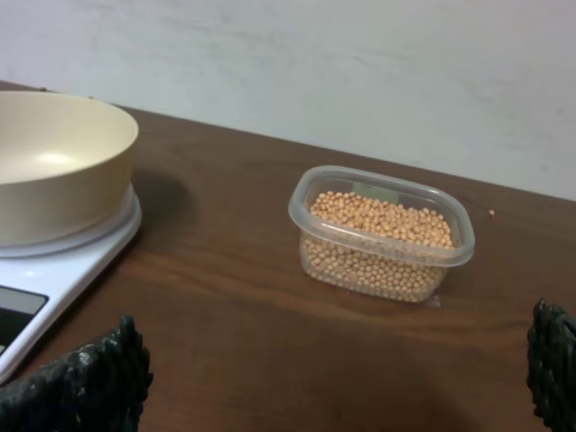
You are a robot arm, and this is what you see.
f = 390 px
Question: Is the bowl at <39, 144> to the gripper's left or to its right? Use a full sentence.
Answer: Measured against the claw, the bowl at <39, 144> lies left.

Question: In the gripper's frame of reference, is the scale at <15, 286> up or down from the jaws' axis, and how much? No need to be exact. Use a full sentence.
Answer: The up/down move of the end effector in its own frame that lines it up with the scale at <15, 286> is 85 mm down.

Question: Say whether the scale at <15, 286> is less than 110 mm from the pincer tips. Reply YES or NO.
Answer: NO

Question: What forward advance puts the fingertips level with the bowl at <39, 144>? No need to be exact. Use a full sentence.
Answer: Looking down the gripper's axis, the fingertips are behind the bowl at <39, 144> by 275 mm.

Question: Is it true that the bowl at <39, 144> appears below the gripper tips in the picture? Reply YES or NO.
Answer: NO.

